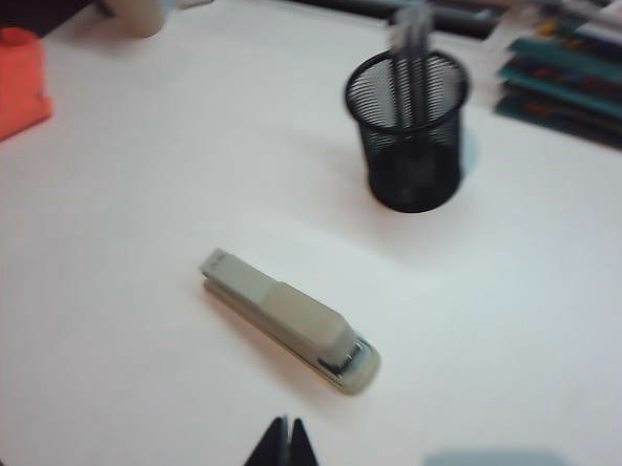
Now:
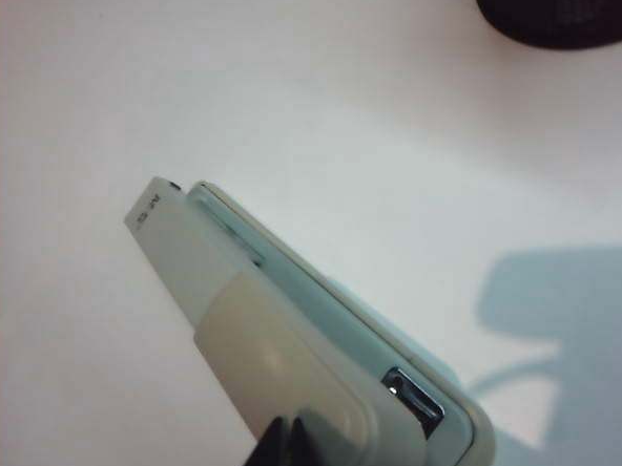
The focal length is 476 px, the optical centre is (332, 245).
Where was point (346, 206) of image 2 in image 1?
[320, 275]
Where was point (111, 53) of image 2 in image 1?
[170, 189]
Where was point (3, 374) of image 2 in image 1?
[83, 372]
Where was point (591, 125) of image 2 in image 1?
[421, 249]
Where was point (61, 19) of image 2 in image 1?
[124, 162]
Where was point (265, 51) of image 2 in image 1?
[275, 202]
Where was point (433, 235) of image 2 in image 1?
[361, 288]
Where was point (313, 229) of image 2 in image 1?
[304, 285]
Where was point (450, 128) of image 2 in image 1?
[368, 246]
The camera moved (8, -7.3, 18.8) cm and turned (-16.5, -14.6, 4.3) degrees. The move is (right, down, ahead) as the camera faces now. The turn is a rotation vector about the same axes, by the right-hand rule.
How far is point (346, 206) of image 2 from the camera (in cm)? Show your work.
Match in image 1: (320, 275)
Lens distortion: small
Corrected for the turn = (320, 275) rotated by (16.5, 14.6, -4.3) degrees = (442, 130)
Disparity in x = 442 − 346 = 96 px
Pixels from centre = 442 − 332 = 110 px
Depth = (focal length × move right − pixels from centre × move ahead) / disparity = (476 × 8 − 110 × 18.8) / 96 = (3808 − 2068) / 96 = 1740 / 96 = 18.1 cm
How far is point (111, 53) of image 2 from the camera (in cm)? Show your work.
Match in image 1: (170, 189)
Lens distortion: small
Corrected for the turn = (170, 189) rotated by (16.5, 14.6, -4.3) degrees = (282, 56)
Disparity in x = 282 − 111 = 171 px
Pixels from centre = 282 − 332 = -50 px
Depth = (focal length × move right − pixels from centre × move ahead) / disparity = (476 × 8 − (-50) × 18.8) / 171 = (3808 − (-940)) / 171 = 4748 / 171 = 27.8 cm
